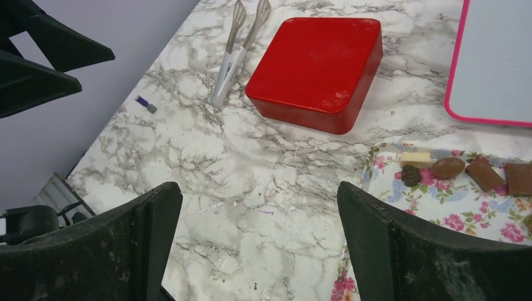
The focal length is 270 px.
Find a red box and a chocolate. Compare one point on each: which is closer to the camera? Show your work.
Red box: pixel (307, 88), depth ≈ 41.9 cm
Chocolate: pixel (479, 170), depth ≈ 32.2 cm
Depths: 32.2 < 41.9
Closer to the camera: chocolate
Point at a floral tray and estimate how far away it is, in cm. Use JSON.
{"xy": [482, 214], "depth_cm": 31.4}
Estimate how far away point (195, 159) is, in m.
0.54
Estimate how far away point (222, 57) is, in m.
0.64
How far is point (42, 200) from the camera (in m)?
0.68
